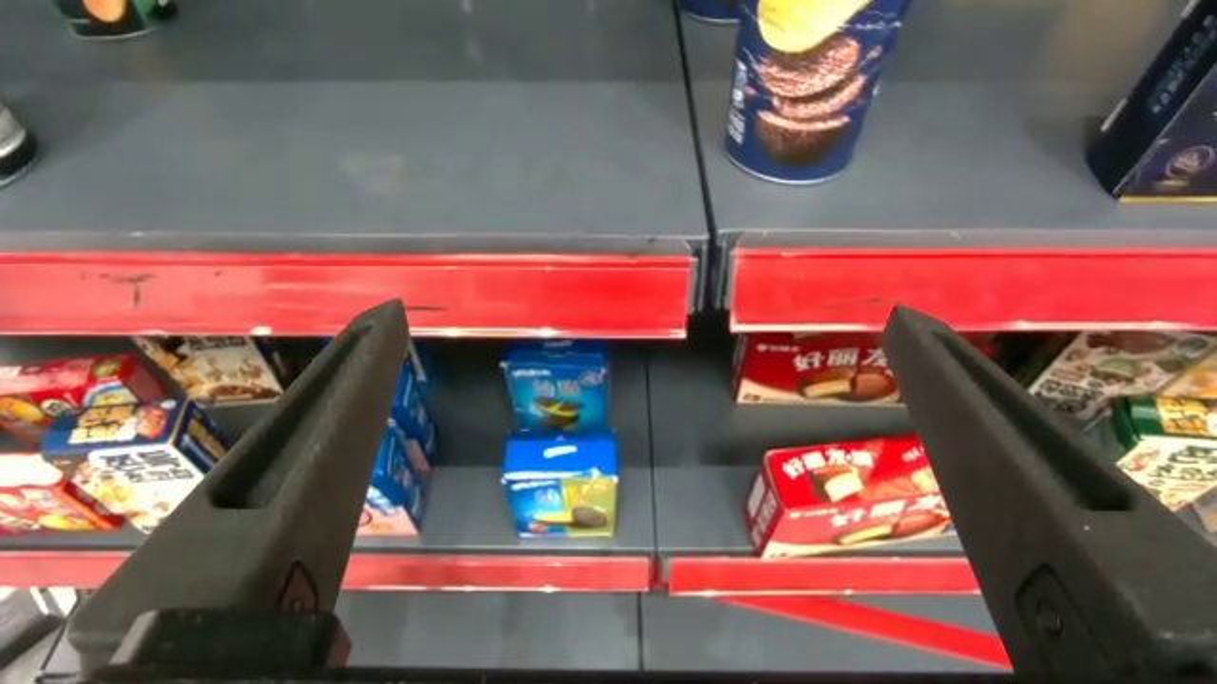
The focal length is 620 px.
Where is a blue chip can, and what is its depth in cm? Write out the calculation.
Location: (812, 44)
Edges: (732, 78), (874, 95)
Size in the image = √((874 - 732)² + (95 - 78)²) = 143 px
Real size ≈ 6.6 cm
Distance = focal length × real size / size in the image = 620 × 6.6 / 143 = 28.6 cm
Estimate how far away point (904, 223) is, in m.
0.296
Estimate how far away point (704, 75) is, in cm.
38.6
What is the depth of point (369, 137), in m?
0.352
